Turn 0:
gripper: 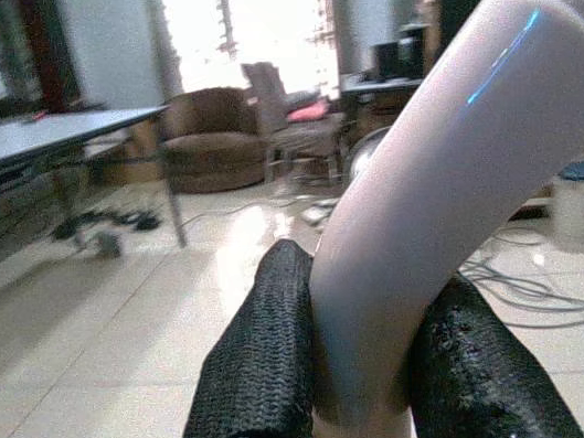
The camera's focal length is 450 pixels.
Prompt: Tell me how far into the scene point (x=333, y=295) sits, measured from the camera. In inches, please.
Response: 2.9 inches

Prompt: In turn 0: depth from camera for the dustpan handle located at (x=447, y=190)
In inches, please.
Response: 2.5 inches

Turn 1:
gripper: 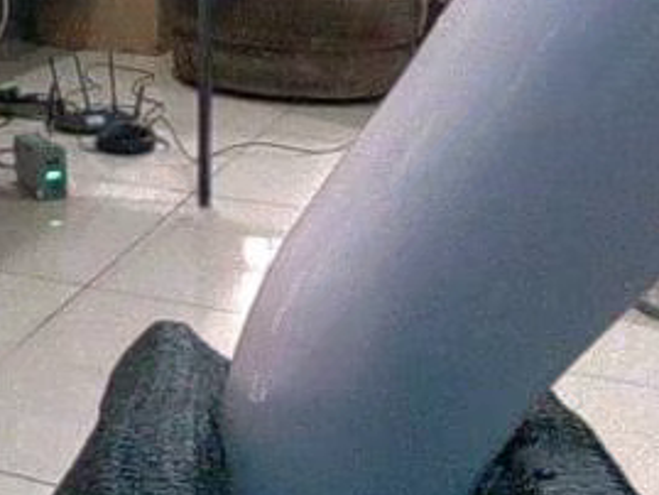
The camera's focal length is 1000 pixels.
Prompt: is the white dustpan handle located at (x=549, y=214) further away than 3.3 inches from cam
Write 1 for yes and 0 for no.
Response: 0

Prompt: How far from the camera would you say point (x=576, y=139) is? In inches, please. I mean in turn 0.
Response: 2.5 inches

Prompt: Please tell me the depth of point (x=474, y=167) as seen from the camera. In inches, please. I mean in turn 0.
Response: 2.5 inches

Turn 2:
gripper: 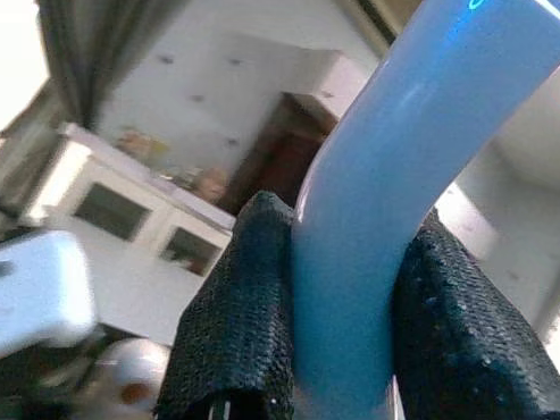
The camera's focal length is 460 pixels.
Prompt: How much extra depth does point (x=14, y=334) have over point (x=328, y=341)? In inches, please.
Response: 1.6 inches

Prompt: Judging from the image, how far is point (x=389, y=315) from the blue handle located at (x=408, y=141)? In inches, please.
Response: 1.1 inches

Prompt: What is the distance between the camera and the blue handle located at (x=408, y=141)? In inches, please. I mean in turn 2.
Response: 2.7 inches

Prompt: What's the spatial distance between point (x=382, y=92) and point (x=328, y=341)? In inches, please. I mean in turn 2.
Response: 1.7 inches

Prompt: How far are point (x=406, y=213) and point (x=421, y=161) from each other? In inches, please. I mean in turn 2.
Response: 0.3 inches

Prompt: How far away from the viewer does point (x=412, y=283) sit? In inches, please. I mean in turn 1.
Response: 2.7 inches

